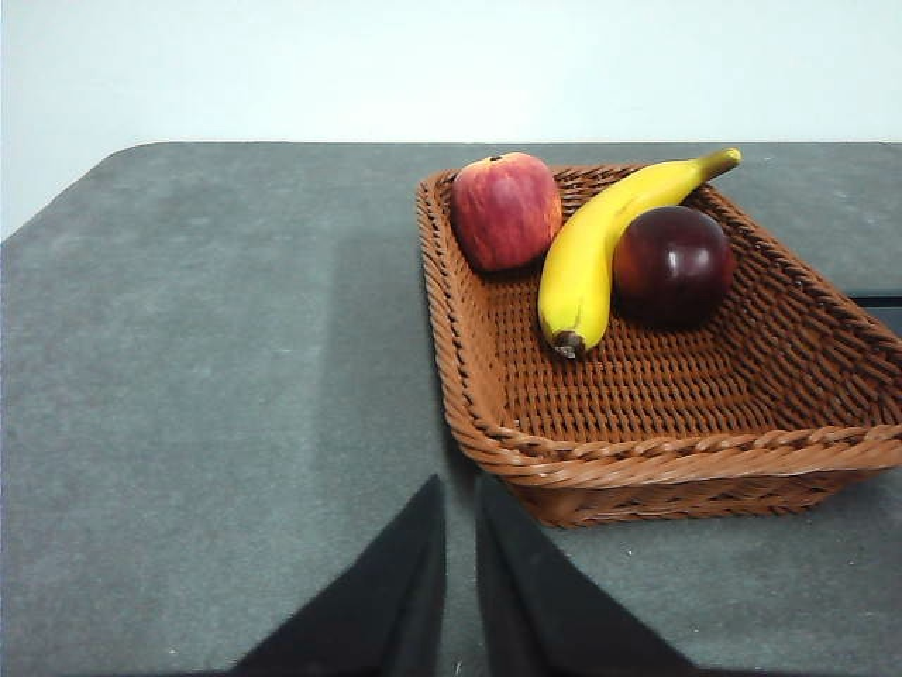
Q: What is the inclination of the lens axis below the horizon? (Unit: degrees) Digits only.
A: 33
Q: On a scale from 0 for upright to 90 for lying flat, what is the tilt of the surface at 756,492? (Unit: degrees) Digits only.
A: 18
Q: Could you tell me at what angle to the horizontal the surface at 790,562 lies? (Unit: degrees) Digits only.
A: 0
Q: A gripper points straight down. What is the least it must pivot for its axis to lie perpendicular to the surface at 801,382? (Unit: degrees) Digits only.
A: 64
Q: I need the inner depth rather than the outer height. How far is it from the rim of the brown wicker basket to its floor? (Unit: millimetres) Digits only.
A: 54
